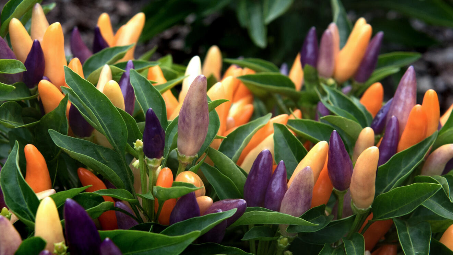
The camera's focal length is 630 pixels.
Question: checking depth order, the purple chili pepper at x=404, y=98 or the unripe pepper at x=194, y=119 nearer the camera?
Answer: The unripe pepper

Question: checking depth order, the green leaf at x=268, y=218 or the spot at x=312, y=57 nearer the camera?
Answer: The green leaf at x=268, y=218

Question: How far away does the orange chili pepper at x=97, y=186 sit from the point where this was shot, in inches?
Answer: 12.6 inches

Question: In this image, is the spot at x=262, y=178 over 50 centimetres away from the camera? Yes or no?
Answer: No

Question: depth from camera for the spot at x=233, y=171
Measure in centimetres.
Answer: 32.5 centimetres

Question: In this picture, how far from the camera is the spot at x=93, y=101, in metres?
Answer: 0.303 metres

